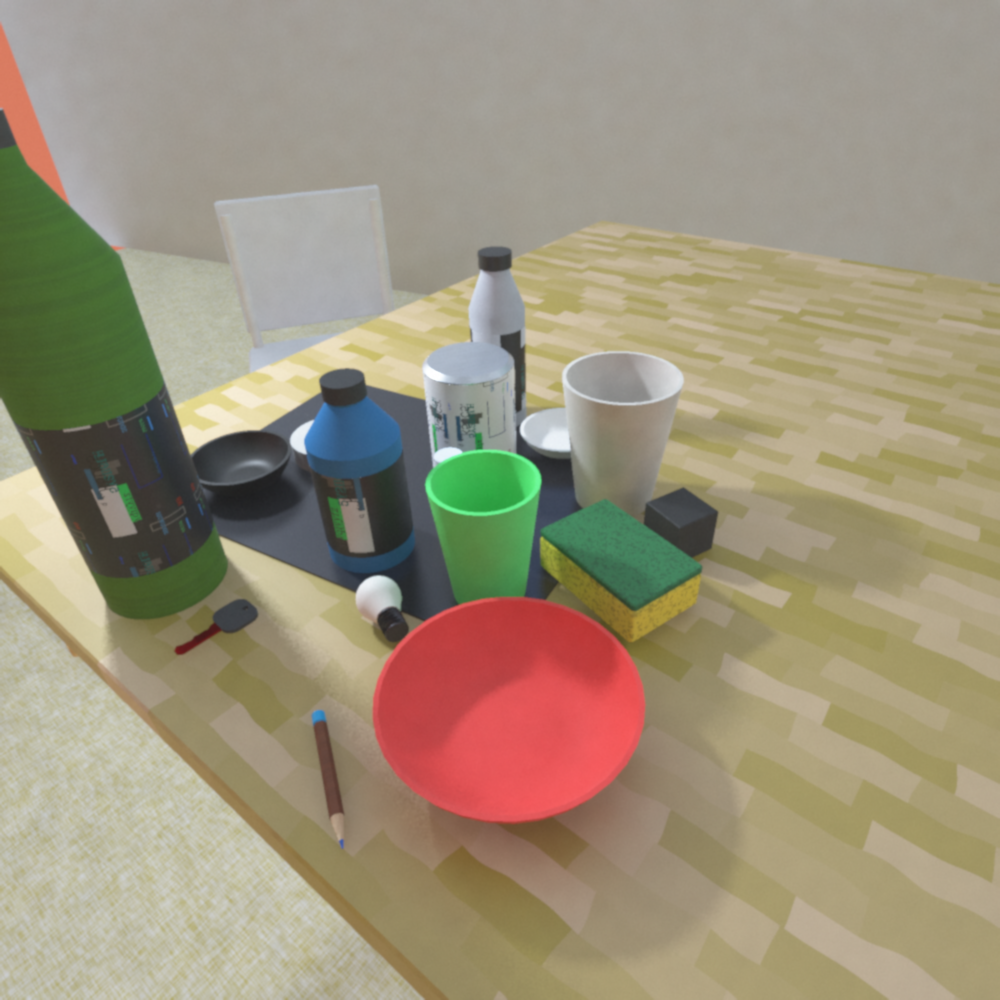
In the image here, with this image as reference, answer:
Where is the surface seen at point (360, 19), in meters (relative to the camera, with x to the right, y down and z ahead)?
(-0.600, -2.065, 2.984)

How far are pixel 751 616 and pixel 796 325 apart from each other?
0.534 metres

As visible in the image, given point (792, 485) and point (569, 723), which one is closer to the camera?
point (569, 723)

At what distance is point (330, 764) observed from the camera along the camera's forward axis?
385mm

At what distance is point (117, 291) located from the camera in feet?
1.287

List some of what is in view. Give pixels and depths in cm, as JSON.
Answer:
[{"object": "key", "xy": [224, 623], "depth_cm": 48.1}, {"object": "cup", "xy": [619, 431], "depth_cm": 50.2}]

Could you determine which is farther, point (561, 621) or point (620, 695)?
point (561, 621)

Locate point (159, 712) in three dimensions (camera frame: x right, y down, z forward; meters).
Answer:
(-0.209, 0.131, 0.427)

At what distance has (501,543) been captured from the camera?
434 mm

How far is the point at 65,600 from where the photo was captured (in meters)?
0.510

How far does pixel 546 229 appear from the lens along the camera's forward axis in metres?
3.106

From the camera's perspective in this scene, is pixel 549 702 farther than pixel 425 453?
No

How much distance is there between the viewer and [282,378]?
0.798 metres

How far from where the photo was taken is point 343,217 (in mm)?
1863

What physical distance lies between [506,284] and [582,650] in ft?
1.117

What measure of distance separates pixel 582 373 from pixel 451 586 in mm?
199

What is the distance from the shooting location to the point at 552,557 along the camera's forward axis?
497 mm

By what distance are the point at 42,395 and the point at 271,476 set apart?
0.703 ft
